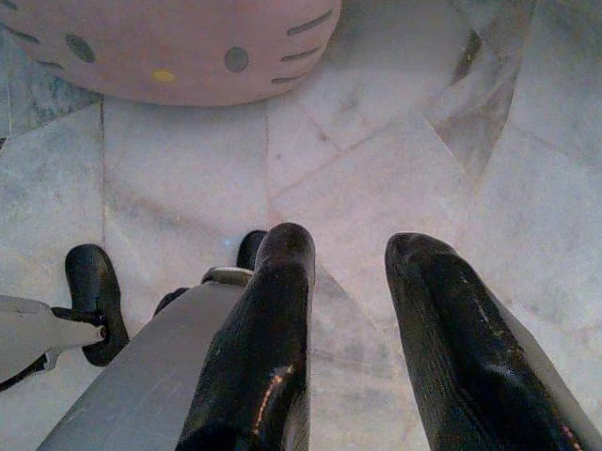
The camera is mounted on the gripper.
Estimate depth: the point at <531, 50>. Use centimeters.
65.8 centimeters
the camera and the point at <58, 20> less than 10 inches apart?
no
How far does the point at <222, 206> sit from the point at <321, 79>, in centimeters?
26.7 centimeters
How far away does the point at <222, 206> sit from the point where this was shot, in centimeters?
62.4 centimeters
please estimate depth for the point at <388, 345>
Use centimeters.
63.5 centimeters
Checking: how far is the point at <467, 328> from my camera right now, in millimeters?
61 millimeters
